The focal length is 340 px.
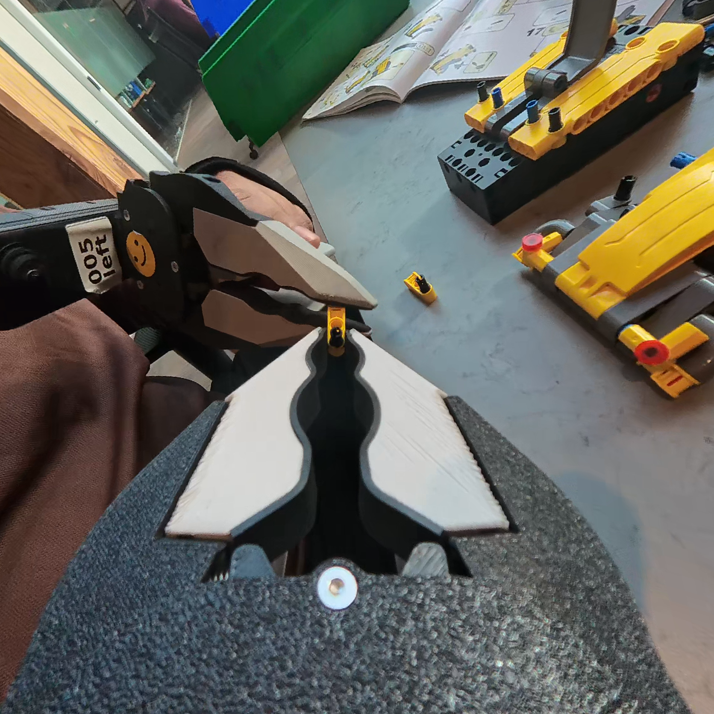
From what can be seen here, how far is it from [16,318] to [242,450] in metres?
0.15

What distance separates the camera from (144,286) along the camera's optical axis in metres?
0.20

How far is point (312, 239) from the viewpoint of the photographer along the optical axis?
19.5 cm

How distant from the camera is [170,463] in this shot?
7.3 cm

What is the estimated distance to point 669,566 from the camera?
101mm

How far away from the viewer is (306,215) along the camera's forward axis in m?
0.24

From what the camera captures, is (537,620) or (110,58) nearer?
(537,620)

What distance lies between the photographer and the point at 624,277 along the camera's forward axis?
12.6 centimetres

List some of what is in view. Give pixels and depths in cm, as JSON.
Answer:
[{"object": "open instruction booklet", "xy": [418, 55], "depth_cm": 33.9}, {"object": "grey table", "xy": [562, 415], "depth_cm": 13.5}, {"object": "green bin", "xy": [298, 46], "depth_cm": 44.3}, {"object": "black pin", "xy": [425, 286], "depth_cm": 18.9}]

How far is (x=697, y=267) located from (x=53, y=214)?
26.8cm

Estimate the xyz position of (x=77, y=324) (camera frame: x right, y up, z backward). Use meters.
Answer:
(-0.217, 0.025, -0.254)

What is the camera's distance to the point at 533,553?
0.200ft

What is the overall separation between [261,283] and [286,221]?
4.9cm

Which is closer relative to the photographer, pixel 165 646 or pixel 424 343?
pixel 165 646

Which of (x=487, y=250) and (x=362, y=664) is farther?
(x=487, y=250)

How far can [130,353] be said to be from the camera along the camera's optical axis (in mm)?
280

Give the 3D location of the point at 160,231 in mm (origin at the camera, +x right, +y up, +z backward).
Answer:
(-105, 66, -179)

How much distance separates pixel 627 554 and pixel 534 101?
0.634 ft
